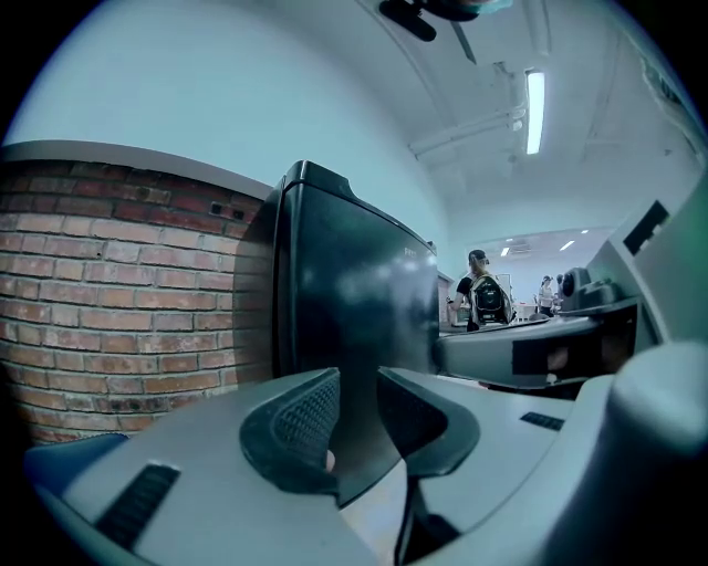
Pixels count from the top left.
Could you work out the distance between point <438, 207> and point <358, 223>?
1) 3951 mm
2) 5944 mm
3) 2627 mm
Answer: 3)
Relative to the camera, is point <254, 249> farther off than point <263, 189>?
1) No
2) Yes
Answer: 1)
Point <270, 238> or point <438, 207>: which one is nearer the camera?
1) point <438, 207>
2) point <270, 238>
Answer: 2)
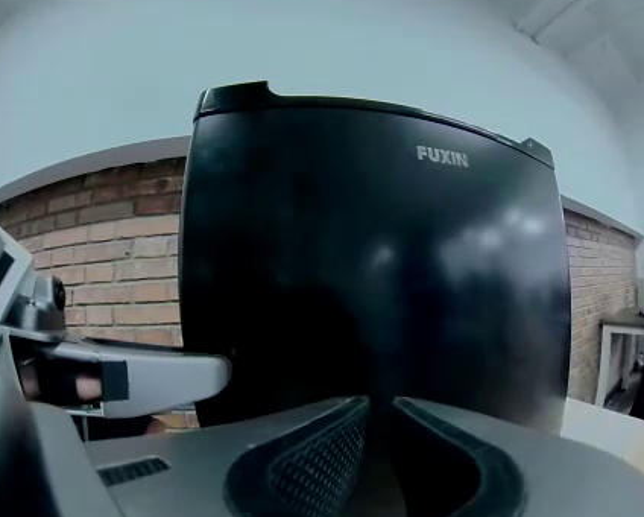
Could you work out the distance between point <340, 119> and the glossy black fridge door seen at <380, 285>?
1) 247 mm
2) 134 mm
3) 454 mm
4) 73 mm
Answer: 2)
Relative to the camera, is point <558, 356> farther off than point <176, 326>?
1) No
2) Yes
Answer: 1)
